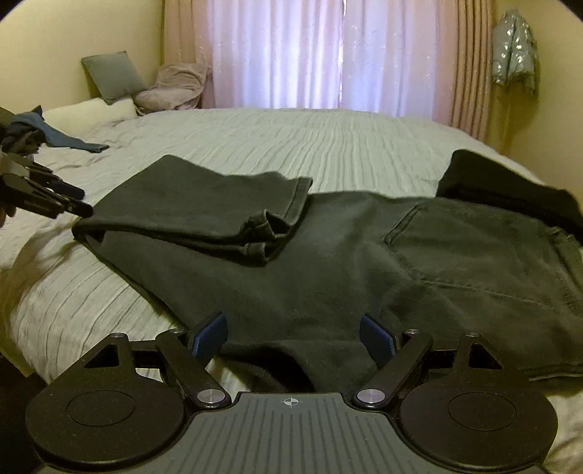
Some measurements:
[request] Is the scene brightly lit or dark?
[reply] Brightly lit
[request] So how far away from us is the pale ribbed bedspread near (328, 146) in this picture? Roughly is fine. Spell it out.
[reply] Two feet
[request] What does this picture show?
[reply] A pair of dark pants lies spread out on a bed with a pale ribbed cover, with black gripper parts along the bottom edge and curtains in the background.
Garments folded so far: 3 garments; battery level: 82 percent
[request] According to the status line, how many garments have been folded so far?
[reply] 3 garments have been folded so far.
